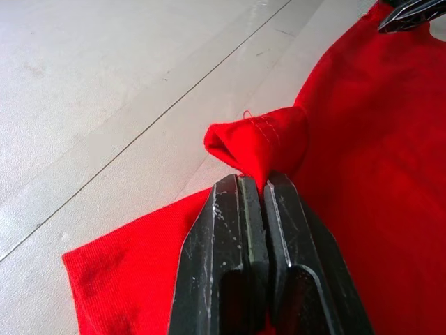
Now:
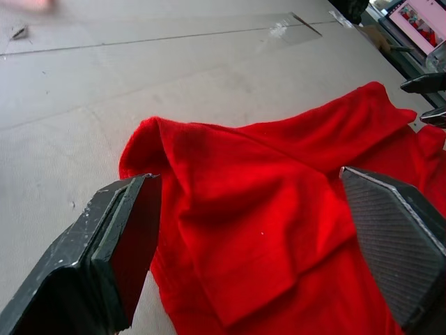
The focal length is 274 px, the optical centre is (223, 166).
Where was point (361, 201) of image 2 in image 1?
on the gripper
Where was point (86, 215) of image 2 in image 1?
on the gripper
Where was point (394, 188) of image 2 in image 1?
on the gripper
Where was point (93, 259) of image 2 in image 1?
on the gripper
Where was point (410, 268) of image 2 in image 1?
on the gripper
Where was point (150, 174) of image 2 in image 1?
on the gripper
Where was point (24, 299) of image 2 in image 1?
on the gripper
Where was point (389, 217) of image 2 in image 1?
on the gripper
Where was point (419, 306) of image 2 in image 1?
on the gripper
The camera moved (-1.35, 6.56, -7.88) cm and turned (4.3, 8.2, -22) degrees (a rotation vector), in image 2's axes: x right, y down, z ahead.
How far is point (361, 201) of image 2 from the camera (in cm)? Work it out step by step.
In image 1: it moves with the camera, so can't triangulate
Depth by eye ≈ 8.8 cm
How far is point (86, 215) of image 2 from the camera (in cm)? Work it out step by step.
In image 1: it moves with the camera, so can't triangulate
Depth by eye ≈ 6.7 cm
